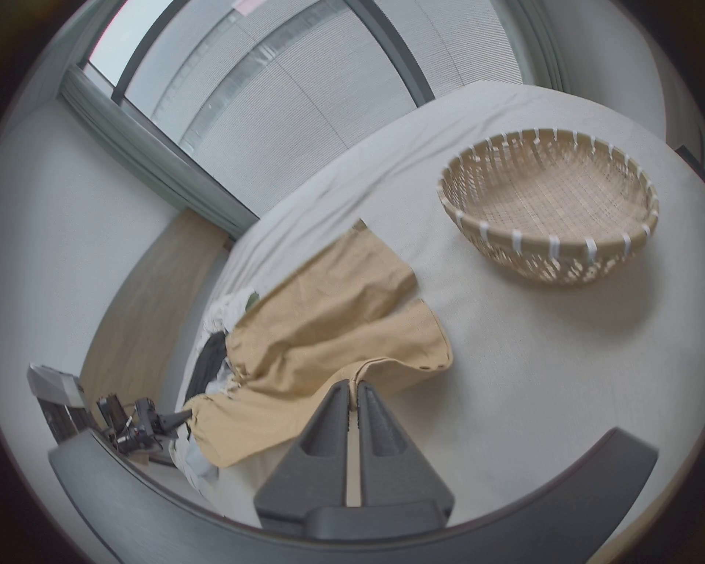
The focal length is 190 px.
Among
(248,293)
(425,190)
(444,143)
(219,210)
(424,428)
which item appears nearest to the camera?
(424,428)

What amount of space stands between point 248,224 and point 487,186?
1439 mm

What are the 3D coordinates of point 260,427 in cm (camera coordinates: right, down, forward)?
(-12.7, 20.1, 20.9)

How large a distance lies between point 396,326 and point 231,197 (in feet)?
4.726

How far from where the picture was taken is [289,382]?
0.784 ft

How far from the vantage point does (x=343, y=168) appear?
73.3cm

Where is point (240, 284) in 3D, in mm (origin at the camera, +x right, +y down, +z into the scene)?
(-456, 8, 711)

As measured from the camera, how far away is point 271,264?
612 mm

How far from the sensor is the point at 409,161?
17.50 inches

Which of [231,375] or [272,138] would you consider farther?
[272,138]

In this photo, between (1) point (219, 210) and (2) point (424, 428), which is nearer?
(2) point (424, 428)

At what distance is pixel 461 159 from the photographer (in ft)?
0.757

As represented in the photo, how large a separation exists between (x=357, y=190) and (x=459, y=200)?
34.6cm

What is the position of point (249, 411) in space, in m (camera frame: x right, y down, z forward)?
(-0.161, 0.202, 0.241)

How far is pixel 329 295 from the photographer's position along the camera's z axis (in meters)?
0.334

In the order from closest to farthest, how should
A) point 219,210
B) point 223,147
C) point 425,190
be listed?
point 425,190
point 223,147
point 219,210

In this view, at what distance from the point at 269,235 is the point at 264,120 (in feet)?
2.538

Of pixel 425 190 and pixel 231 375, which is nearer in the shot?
pixel 425 190

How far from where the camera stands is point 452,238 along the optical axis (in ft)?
0.831

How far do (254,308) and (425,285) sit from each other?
41.7cm

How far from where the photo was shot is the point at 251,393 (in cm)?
28.0

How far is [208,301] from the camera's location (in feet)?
3.107

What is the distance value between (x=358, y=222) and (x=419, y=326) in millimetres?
286
